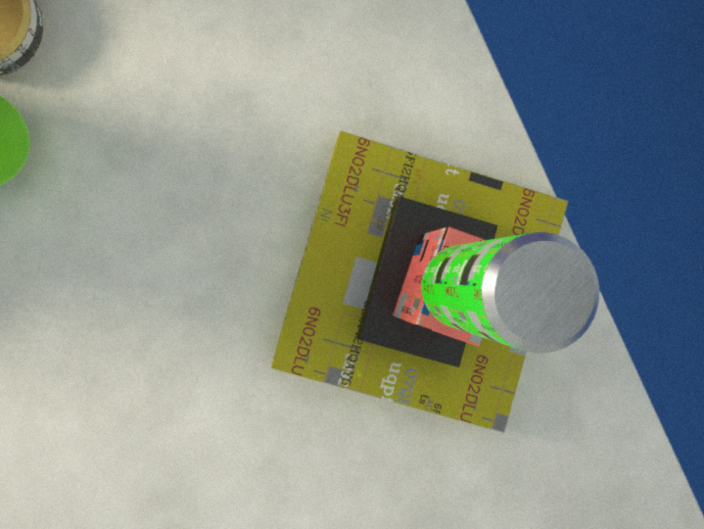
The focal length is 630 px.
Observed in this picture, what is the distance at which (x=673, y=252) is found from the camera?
1274 millimetres

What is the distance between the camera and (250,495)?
0.534m

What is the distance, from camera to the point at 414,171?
52.4cm

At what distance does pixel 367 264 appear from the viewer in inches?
20.44

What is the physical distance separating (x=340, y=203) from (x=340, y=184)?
0.015 m

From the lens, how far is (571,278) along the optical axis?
0.277 m

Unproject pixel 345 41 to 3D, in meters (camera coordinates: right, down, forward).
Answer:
(-0.006, -0.193, 0.548)

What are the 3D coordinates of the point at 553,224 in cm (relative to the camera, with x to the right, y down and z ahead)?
(16.9, -3.3, 53.6)

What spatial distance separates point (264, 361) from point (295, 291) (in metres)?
0.071

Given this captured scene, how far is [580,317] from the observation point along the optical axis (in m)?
0.277

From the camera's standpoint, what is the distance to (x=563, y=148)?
49.36 inches

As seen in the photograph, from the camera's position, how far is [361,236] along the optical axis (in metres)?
0.519

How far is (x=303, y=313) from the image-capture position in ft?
1.684

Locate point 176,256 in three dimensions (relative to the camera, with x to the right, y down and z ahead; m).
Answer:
(-0.147, -0.007, 0.531)

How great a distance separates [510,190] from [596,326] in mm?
148

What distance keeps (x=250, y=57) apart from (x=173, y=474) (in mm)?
358

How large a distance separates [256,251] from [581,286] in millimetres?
318
